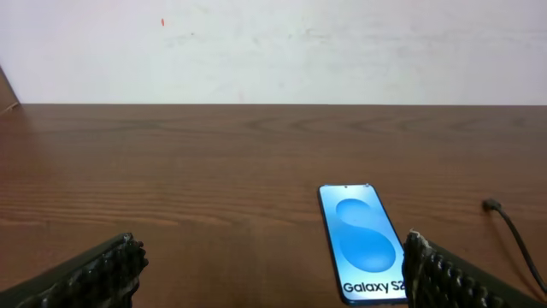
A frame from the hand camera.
Along the approach direction, how far is the phone past the fingertips?
Answer:
153 millimetres
How far laterally do the gripper fingers have to travel to be aligned with the phone?
Answer:
Right 94 millimetres
